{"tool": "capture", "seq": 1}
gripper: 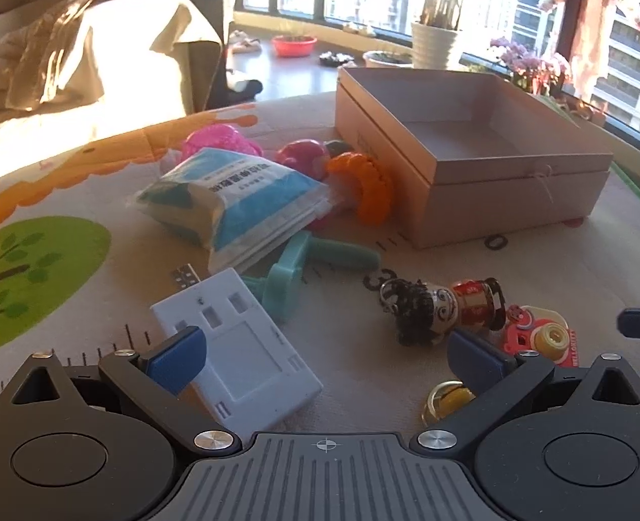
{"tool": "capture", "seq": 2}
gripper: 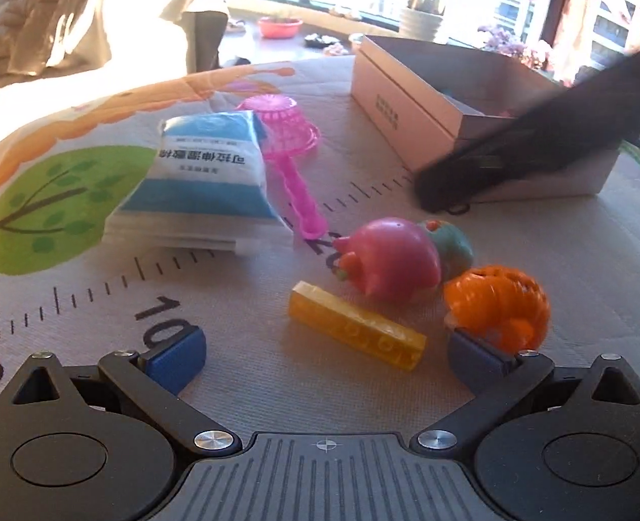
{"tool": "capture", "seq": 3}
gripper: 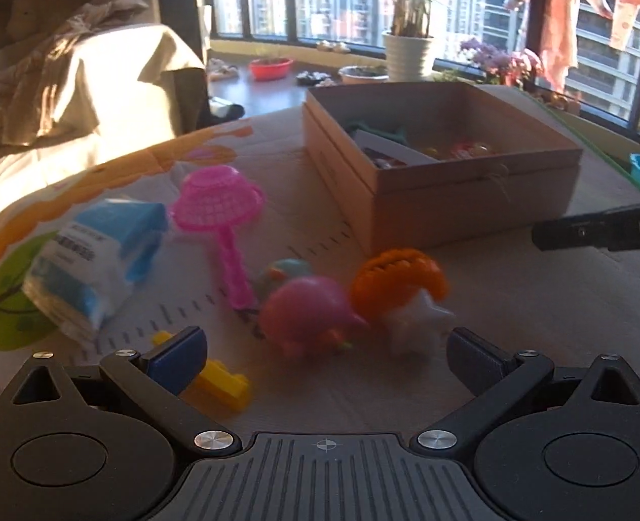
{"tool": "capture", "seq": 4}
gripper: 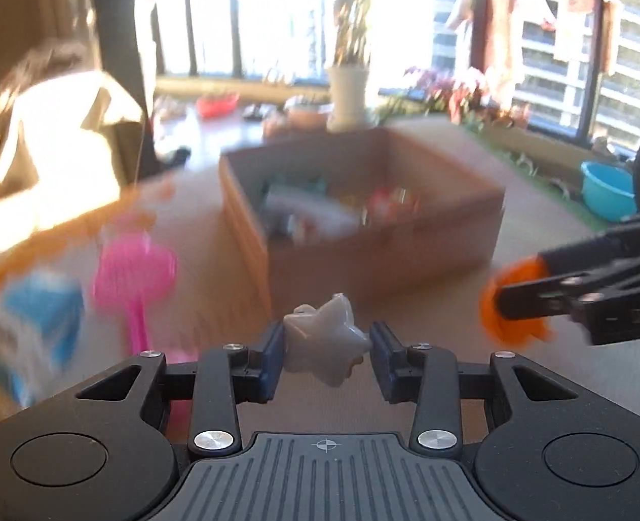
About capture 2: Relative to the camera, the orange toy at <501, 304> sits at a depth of 0.136 metres.
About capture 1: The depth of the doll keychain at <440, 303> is 0.187 metres.
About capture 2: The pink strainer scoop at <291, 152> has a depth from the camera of 0.272 metres.
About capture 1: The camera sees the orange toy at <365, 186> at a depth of 0.250 metres.
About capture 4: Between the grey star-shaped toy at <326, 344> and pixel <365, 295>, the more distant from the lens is pixel <365, 295>.
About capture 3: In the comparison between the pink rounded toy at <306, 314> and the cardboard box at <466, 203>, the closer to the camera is the pink rounded toy.
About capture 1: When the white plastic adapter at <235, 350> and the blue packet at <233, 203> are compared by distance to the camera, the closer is the white plastic adapter.
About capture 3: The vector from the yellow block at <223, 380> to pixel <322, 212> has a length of 0.170 metres.
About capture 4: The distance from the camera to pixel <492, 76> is 1.782 metres.
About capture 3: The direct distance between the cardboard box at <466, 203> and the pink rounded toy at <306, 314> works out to 0.141 metres.
